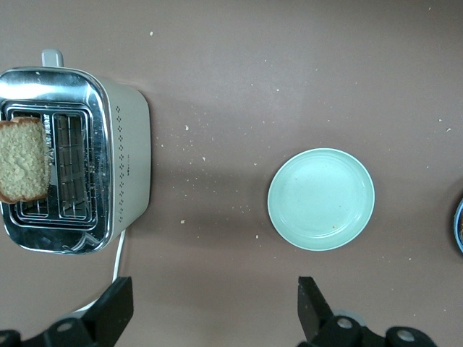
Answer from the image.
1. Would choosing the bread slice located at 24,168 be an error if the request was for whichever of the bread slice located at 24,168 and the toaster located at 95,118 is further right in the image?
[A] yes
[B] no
A
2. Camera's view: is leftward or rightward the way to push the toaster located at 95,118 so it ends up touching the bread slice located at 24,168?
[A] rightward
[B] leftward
B
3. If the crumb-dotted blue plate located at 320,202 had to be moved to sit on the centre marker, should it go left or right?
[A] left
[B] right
A
